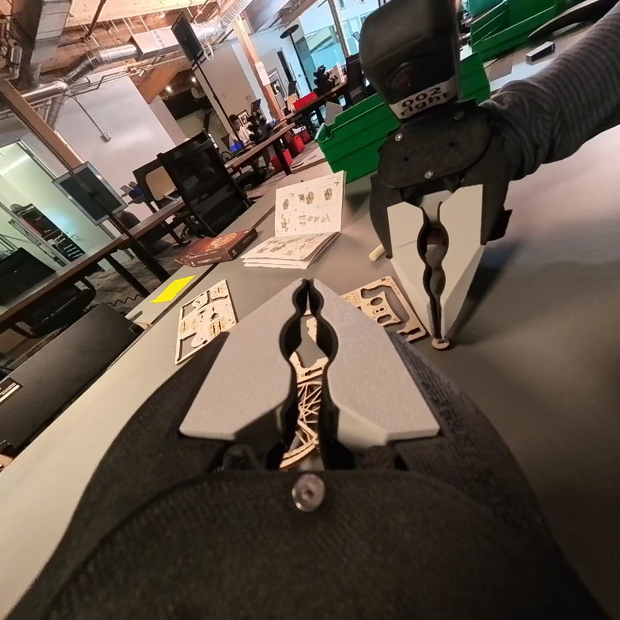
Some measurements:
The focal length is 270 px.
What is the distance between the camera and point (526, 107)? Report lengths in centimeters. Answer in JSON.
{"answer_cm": 18.5}
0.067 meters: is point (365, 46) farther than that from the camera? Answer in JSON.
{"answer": true}
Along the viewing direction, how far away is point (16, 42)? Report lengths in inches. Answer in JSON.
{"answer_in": 116.2}
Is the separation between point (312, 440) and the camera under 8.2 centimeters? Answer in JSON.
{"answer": false}
